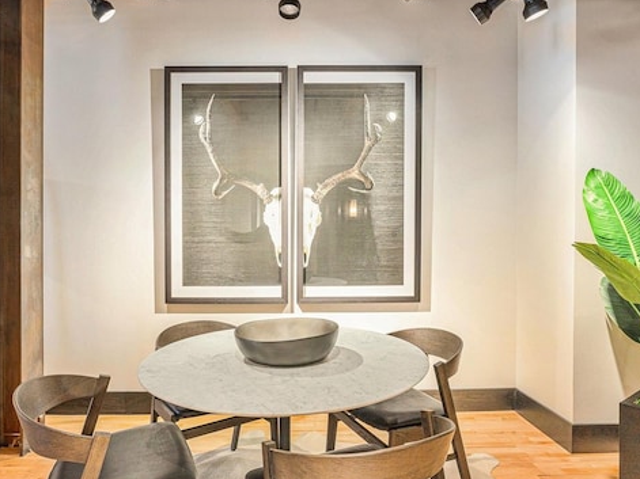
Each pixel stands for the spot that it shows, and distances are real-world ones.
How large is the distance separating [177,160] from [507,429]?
2.62m

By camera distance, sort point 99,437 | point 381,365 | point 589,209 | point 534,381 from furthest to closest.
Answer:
point 534,381 → point 589,209 → point 381,365 → point 99,437

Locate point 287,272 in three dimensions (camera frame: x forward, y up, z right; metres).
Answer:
(3.21, -0.21, -0.21)

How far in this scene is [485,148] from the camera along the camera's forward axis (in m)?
3.30

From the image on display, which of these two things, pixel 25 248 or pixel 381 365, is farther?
pixel 25 248

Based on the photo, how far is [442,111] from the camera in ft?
10.7

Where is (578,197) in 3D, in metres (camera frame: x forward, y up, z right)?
(2.73, 0.23, 1.38)

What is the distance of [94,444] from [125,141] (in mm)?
2317

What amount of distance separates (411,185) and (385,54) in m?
0.86

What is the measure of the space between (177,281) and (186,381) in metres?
1.64

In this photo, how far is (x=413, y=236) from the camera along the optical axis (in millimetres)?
3248

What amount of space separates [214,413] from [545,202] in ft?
7.87

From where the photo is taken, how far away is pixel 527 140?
3.17 meters

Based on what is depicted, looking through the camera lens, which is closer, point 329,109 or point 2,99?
point 2,99

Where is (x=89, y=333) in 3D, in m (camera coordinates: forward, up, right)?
(3.18, -0.61, -1.50)

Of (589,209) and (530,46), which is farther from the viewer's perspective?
(530,46)

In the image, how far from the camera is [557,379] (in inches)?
114

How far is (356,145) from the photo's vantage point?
320cm

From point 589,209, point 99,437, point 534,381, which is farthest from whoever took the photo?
point 534,381

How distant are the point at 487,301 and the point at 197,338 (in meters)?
1.99

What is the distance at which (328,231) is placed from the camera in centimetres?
322

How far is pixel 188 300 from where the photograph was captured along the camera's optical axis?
3190mm

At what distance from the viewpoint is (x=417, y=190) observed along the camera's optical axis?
10.6 ft
